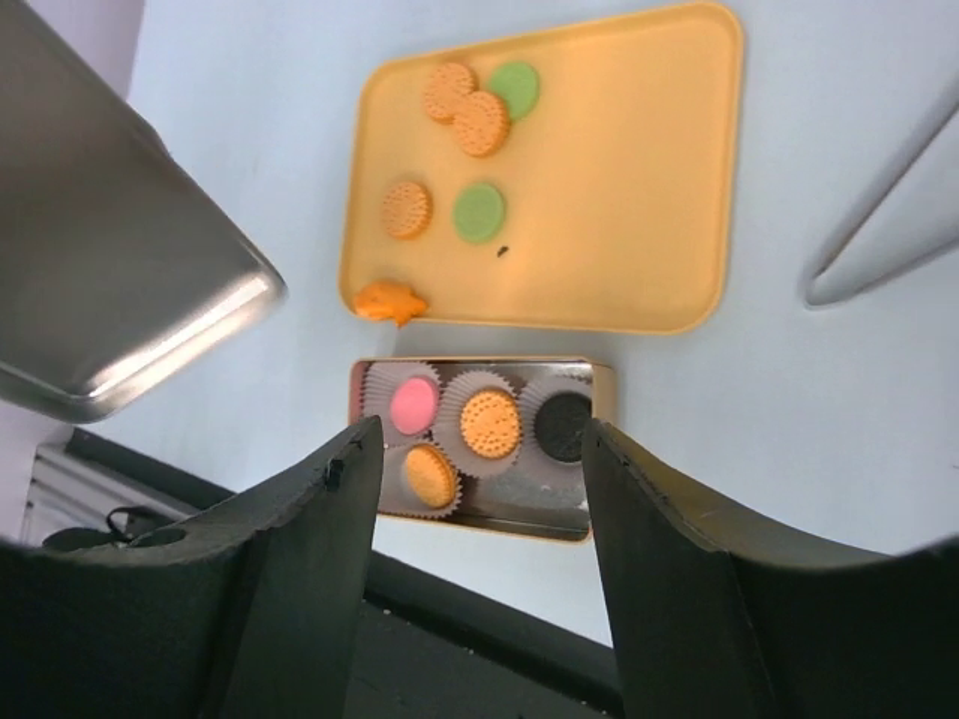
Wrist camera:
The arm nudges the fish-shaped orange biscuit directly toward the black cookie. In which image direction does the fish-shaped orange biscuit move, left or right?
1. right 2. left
1.

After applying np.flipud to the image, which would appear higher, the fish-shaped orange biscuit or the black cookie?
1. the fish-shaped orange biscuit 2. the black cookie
2.

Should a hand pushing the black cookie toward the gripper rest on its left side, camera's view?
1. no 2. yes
1.

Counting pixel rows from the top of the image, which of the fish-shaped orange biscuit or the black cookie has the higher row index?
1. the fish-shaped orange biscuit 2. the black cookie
2.

